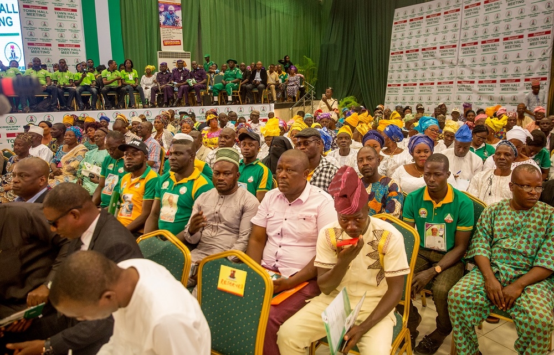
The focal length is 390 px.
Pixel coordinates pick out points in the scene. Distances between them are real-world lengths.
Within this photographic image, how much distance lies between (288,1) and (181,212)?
56.1 ft

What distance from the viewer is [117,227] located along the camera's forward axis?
1.92 m

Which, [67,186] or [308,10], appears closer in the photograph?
[67,186]

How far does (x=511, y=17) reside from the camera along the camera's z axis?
11109 mm

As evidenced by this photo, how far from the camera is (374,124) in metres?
8.95

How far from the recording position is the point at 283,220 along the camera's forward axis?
2570 millimetres

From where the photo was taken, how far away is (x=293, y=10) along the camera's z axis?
59.7 ft

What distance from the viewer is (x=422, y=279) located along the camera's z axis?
271 cm

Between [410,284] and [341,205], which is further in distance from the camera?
[410,284]

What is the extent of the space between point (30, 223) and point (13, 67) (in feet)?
35.7

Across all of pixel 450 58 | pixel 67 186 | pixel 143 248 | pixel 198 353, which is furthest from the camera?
pixel 450 58

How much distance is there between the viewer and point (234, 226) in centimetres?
282

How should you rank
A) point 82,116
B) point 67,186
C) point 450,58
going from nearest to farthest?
point 67,186 → point 82,116 → point 450,58

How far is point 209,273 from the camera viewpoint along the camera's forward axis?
2121 mm

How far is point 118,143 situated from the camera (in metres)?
4.04

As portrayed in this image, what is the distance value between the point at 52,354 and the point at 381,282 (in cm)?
165

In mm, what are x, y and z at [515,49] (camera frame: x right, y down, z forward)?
(6705, -3613, 11078)

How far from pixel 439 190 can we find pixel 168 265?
6.19 ft

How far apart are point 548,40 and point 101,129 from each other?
36.8 ft

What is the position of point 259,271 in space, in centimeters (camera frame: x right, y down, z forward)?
(-9, 46, 193)

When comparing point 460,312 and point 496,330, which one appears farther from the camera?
point 496,330

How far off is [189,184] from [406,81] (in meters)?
13.1

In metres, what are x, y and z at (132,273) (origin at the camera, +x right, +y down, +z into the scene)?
(-0.51, 0.34, 1.39)
